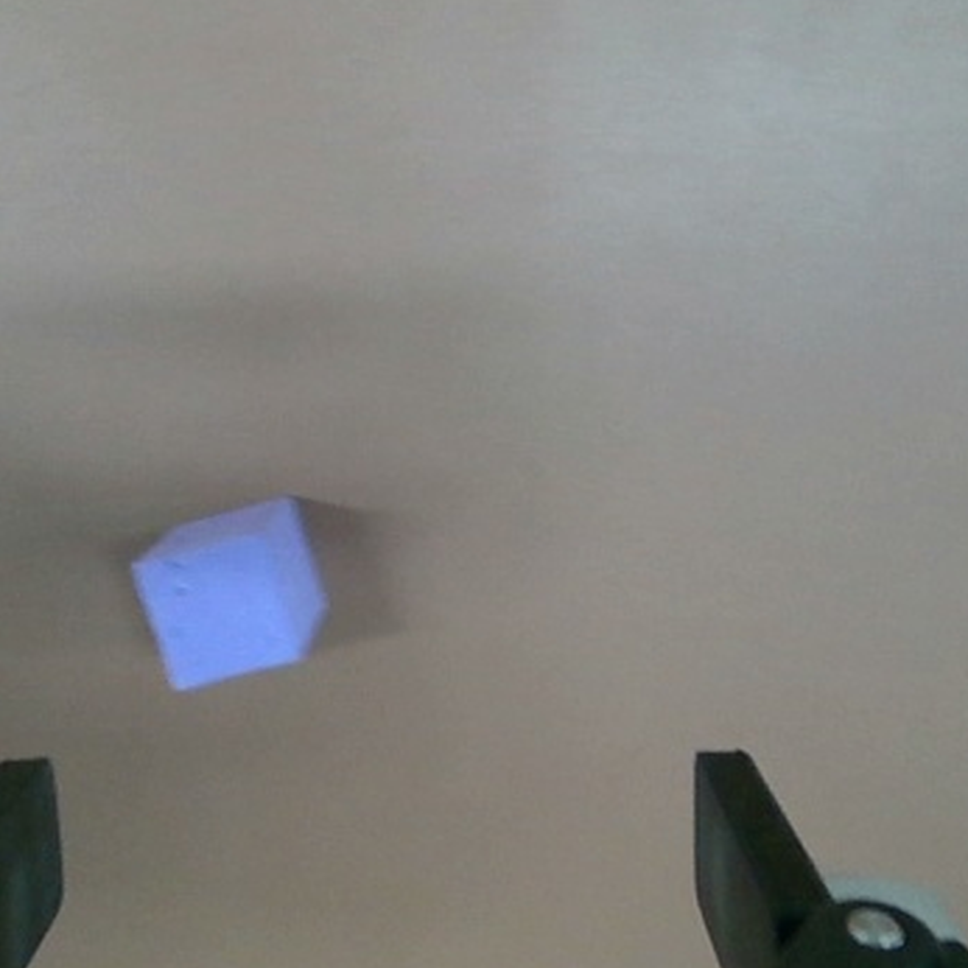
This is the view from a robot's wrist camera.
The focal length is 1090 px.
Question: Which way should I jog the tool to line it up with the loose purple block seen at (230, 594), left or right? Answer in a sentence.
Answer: Aligning the TCP with the loose purple block seen at (230, 594) requires a shift to the left.

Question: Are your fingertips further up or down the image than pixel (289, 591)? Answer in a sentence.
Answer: The fingertips are further down in the image.

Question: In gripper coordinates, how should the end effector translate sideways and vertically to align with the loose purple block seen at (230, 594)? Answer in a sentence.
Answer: The sideways and vertical offset from the gripper's axis to the loose purple block seen at (230, 594) is 8.2 cm left and 7.0 cm down.

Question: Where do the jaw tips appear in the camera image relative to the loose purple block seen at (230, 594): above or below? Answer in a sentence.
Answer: The jaw tips appear below the loose purple block seen at (230, 594) in the camera image.

